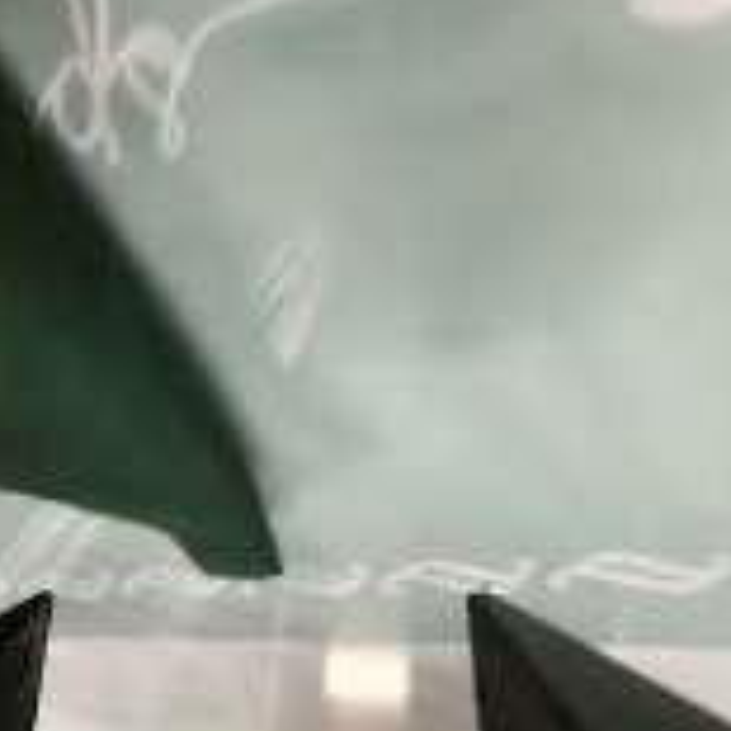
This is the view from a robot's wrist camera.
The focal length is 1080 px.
Q: Where along the depth axis is the spot at (77,709), counting from the camera (cm)? Number only.
A: 32.4
Q: What's the depth to the spot at (54,459) (cm)? Number only.
A: 24.7
Q: What depth would a depth sensor at the camera report for the spot at (360,653) (cm)? Number only.
A: 26.0
Q: How far apart are the spot at (299,591) and the spot at (502,341) in real space, point to point (cm)? Number only.
A: 9.2
Q: Estimate the camera's range to the spot at (502,341). Measure in cm. Number only.
A: 19.4
